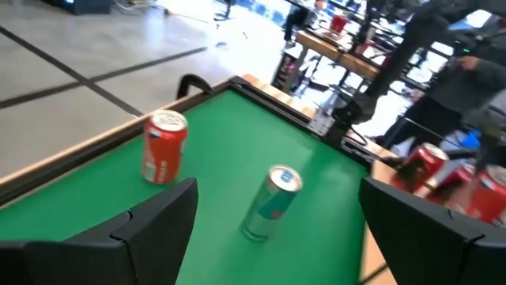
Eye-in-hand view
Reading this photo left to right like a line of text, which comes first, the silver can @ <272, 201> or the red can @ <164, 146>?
the red can
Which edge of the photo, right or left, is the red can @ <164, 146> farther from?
right
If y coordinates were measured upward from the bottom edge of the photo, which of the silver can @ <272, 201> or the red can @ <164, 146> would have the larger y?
the red can
